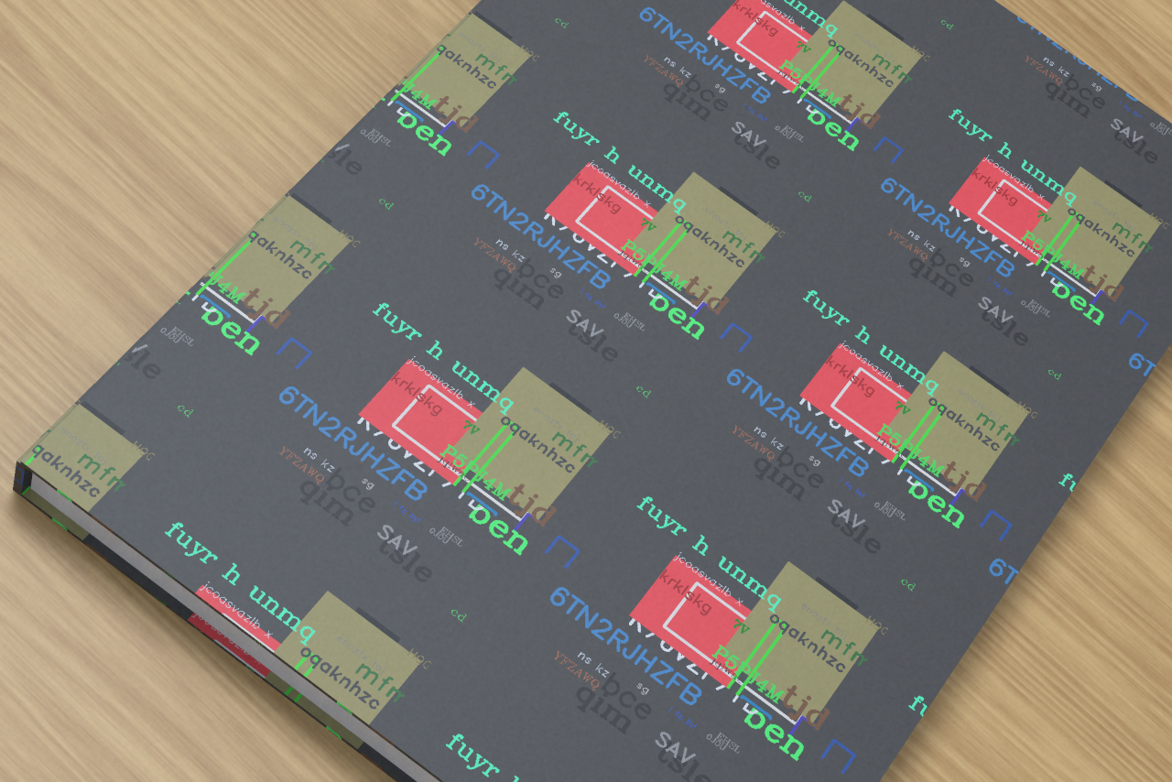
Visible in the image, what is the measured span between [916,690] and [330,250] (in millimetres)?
144

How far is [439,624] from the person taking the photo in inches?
18.72

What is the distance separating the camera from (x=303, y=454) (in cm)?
48.6

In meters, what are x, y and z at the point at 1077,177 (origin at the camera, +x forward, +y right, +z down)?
(0.569, 0.109, -0.047)

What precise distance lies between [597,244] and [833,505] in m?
0.073

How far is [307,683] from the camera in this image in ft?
1.542

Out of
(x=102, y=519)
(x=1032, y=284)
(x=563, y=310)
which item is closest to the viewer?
(x=102, y=519)

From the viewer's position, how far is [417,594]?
1.566 ft

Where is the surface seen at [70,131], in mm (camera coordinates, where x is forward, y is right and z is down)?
(524, -105, -53)

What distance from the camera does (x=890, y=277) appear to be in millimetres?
542

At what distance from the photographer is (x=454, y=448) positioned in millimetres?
495

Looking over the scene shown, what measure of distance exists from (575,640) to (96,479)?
93 millimetres

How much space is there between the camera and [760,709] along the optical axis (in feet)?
1.586

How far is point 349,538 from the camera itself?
1.574 feet

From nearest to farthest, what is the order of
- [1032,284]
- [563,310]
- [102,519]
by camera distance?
[102,519]
[563,310]
[1032,284]

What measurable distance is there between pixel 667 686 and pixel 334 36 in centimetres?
16.5

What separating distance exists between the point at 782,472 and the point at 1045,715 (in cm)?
7.2

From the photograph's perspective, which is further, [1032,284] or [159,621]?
[1032,284]

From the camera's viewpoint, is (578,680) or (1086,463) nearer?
(578,680)

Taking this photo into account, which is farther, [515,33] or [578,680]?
[515,33]

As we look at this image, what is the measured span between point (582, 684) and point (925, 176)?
0.491 feet

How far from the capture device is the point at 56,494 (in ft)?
1.565

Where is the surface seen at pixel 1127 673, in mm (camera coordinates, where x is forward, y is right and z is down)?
(523, 110, 57)
